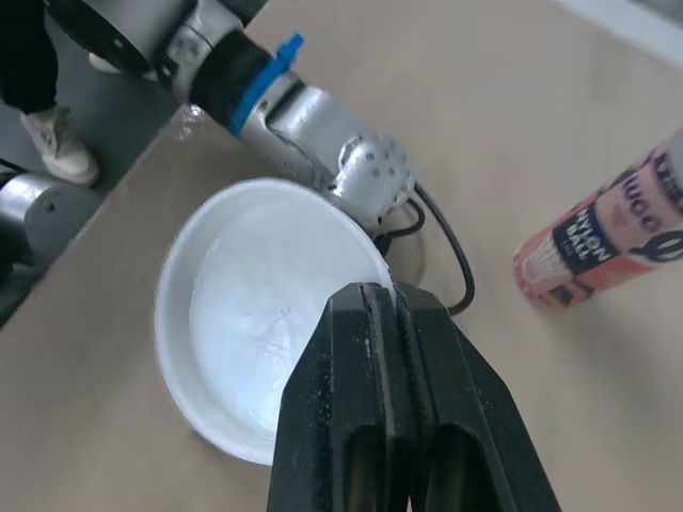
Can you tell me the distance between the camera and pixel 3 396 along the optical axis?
215 millimetres

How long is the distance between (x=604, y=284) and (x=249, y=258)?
10.35 inches

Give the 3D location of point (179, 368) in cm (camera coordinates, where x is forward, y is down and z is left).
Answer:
(12.6, 3.4, 5.0)

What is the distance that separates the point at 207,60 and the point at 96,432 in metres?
0.22

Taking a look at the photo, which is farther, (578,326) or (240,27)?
(578,326)

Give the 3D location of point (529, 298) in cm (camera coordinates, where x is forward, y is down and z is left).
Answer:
(33.2, 3.2, -14.9)

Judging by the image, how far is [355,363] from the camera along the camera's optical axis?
64mm

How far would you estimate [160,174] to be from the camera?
28.7 centimetres

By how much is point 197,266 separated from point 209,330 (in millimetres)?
21

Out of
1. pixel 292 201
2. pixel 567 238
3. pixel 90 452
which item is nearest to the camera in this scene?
pixel 292 201

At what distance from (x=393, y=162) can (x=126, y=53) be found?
0.573 feet

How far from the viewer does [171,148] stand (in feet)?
0.97

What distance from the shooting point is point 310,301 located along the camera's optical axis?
0.398 ft

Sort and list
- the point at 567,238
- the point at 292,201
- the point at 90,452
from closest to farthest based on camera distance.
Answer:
the point at 292,201 → the point at 90,452 → the point at 567,238

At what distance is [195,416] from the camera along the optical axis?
0.396 feet

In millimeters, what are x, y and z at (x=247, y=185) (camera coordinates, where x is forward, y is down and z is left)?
(121, -21, 28)

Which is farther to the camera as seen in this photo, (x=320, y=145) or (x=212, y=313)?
(x=320, y=145)

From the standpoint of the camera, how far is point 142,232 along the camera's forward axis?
0.881ft

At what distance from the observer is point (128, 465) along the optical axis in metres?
0.22

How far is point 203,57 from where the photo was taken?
0.25 metres

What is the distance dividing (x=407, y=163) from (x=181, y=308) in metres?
0.18

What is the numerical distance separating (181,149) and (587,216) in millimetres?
281
